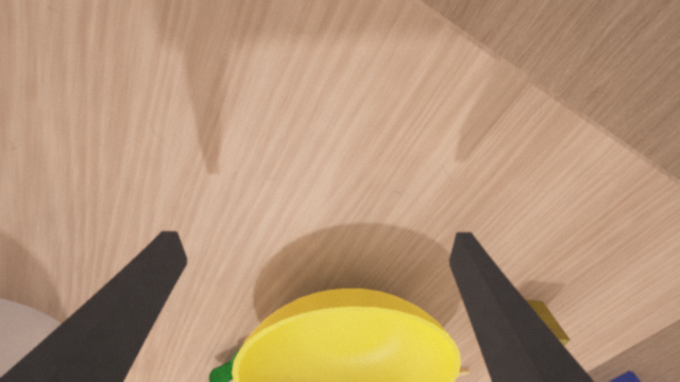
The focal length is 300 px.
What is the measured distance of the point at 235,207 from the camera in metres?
0.146

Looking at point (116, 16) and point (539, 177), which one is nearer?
point (116, 16)

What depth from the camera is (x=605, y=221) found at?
0.523ft

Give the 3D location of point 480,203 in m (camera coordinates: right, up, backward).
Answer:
(0.070, -0.006, -0.150)

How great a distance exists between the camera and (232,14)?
104 mm

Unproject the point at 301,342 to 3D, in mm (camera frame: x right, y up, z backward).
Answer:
(-26, -100, -200)

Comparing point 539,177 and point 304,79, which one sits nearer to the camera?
point 304,79

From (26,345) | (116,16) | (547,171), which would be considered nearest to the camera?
(116,16)

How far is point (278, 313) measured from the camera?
148 millimetres

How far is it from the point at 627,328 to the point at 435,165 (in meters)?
0.207

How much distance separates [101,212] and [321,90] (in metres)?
0.120

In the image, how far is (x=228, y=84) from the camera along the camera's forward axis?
11.6cm

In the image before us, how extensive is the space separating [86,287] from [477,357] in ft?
0.856

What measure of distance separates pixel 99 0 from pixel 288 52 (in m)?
0.063

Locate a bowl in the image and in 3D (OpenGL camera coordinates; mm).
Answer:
[349,342], at (6, -101, -202)

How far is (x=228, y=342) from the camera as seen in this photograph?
0.670 ft

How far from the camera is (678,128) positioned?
3.266ft

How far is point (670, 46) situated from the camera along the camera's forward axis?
0.858m
